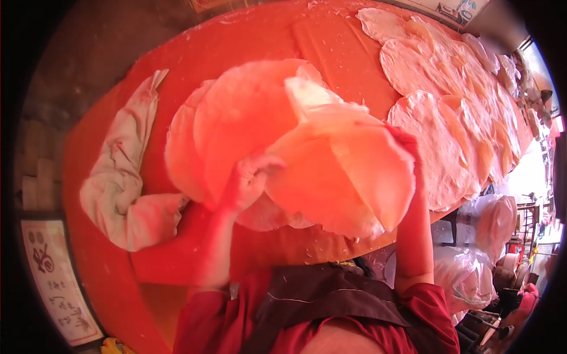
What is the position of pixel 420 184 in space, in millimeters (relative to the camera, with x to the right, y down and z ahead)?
(202, 11, 230)

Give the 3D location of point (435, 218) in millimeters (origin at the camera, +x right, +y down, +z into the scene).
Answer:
(418, 117, 389)

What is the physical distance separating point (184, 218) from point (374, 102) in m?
0.580

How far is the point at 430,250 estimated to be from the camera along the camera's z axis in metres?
0.235

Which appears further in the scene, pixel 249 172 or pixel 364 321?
pixel 249 172

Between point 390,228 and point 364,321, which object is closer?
point 364,321

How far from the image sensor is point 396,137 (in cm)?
24.3

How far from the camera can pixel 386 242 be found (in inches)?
15.39

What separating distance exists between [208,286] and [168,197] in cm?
22.5

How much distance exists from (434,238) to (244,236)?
146.7 centimetres

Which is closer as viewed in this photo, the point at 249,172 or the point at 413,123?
the point at 249,172

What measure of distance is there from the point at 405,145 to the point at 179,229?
0.508 meters

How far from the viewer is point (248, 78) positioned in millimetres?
445

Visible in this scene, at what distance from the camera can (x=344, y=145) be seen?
0.283 meters

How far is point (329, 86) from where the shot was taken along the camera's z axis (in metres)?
0.442

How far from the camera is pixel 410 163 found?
22.3 centimetres

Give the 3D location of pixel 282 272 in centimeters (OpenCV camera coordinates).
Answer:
(-1.4, 16.8, 29.1)

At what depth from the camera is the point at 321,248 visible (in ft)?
1.280

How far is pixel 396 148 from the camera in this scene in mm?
227

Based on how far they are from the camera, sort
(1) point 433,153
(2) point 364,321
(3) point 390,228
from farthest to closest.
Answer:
(1) point 433,153, (3) point 390,228, (2) point 364,321

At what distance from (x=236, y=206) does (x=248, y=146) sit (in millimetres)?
189

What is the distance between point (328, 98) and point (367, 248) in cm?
37.4

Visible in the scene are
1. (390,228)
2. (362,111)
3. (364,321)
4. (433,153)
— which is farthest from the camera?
(433,153)
